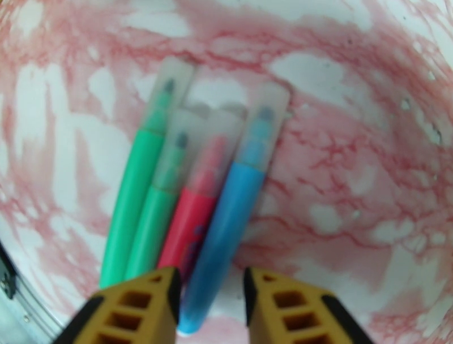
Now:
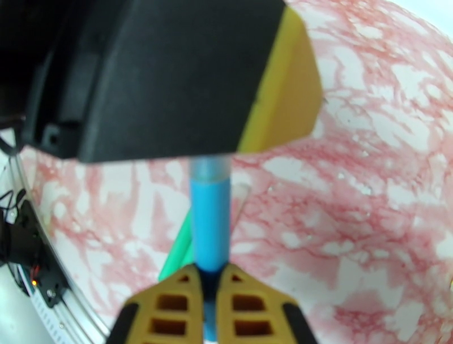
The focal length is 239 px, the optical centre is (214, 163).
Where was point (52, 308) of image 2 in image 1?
[12, 298]
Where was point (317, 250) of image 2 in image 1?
[365, 236]
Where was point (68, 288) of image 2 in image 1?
[17, 275]
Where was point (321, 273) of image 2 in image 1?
[365, 271]
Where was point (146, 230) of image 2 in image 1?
[71, 197]
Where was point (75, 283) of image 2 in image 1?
[19, 269]
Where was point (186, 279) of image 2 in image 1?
on the gripper
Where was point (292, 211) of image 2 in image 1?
[330, 164]
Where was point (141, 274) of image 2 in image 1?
[79, 265]
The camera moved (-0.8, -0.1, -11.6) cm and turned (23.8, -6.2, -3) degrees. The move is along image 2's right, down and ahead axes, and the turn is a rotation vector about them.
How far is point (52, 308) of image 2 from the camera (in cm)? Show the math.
Match in image 1: (12, 298)
Lens distortion: too large to triangulate
Depth by eye ≈ 22.3 cm
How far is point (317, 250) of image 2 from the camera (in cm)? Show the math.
Match in image 1: (365, 236)
Lens distortion: too large to triangulate
Depth by eye ≈ 18.0 cm
